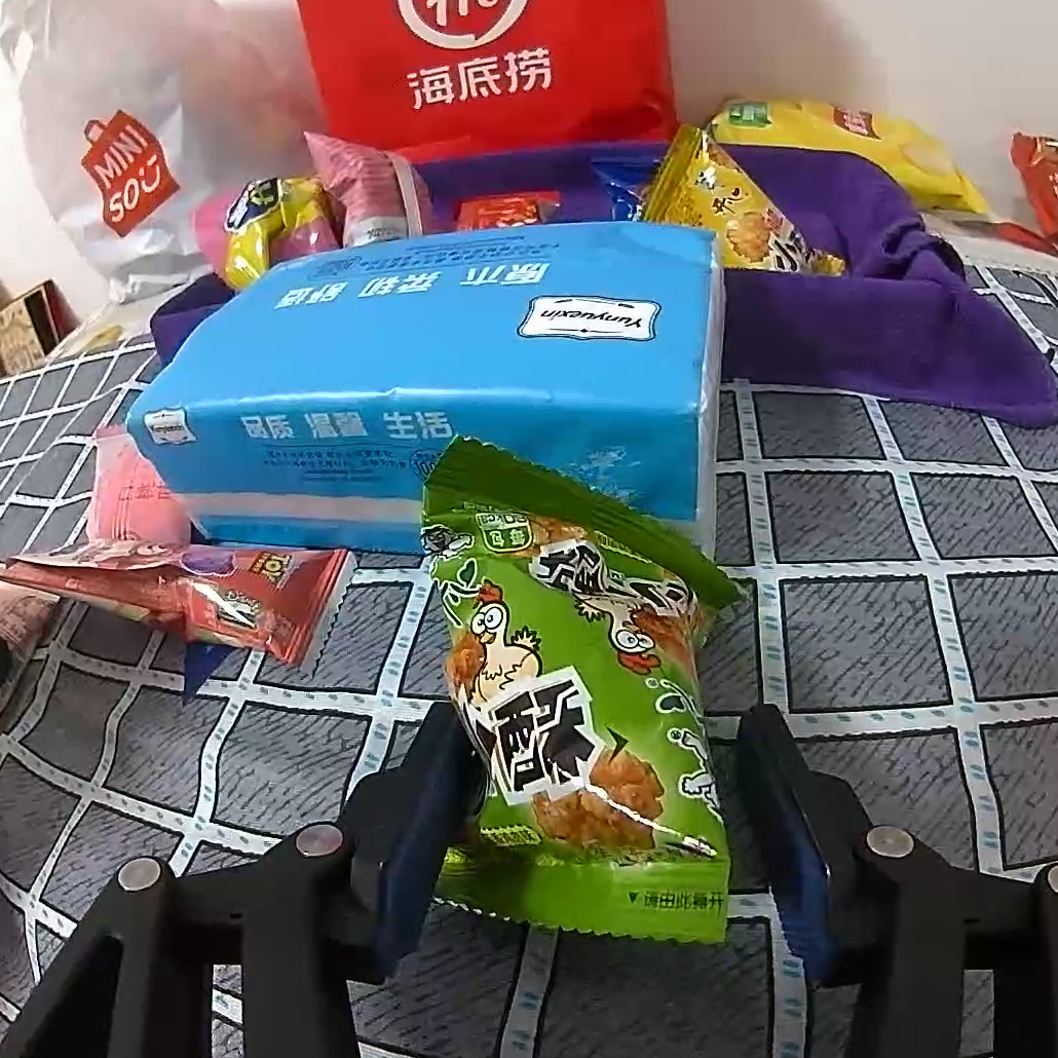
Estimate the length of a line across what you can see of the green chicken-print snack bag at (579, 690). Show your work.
Actual span ≈ 4.1 cm
Opposite edges: (449, 688), (700, 693)
Apparent span = √((700 - 449)² + (693 - 688)²) = 251 px
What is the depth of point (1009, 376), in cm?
17.2
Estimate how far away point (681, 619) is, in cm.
10.9
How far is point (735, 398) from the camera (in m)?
0.193
